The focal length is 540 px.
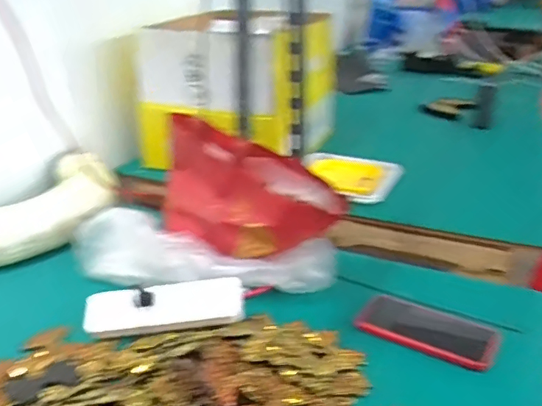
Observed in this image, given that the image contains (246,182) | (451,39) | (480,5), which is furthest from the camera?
(480,5)

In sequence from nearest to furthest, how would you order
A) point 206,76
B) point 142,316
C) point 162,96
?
point 142,316
point 206,76
point 162,96

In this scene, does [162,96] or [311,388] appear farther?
[162,96]

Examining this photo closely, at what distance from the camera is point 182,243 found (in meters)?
0.764

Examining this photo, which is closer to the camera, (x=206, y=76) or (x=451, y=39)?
(x=206, y=76)

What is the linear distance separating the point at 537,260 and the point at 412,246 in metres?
0.206

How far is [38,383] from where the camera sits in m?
0.585

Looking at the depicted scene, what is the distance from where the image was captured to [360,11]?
256.7 centimetres

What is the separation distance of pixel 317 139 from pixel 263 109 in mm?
573

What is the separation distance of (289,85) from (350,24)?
1.954 metres

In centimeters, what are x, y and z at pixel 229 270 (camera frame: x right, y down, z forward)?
(-5.5, 9.0, 72.1)

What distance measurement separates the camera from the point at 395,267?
81.3 centimetres

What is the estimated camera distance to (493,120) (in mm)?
1466

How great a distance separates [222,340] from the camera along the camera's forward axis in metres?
0.619

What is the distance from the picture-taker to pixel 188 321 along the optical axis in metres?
0.668

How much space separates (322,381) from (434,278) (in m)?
0.298

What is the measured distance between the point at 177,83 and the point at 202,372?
70.0 cm

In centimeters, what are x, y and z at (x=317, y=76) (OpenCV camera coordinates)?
(12.5, -34.3, 147.1)

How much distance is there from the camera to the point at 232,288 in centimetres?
68.4

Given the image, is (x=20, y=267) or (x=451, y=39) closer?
(x=20, y=267)

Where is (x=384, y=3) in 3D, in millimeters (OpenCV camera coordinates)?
(482, -848, 2296)

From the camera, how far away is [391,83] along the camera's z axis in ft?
6.074

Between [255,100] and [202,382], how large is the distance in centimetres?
62.3
